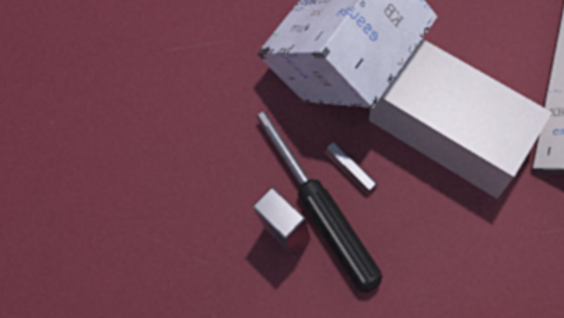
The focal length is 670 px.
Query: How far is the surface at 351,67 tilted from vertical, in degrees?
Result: 48
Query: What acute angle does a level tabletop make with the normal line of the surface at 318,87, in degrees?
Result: 0
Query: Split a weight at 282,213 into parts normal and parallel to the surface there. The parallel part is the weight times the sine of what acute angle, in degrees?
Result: 0
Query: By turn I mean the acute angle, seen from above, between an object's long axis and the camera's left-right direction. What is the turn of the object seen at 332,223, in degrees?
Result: 59
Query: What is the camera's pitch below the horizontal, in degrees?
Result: 70
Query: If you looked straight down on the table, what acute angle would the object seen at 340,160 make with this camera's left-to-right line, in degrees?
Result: 48
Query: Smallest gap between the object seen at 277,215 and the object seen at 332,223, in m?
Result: 0.006
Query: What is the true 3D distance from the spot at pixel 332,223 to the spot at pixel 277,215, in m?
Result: 0.045
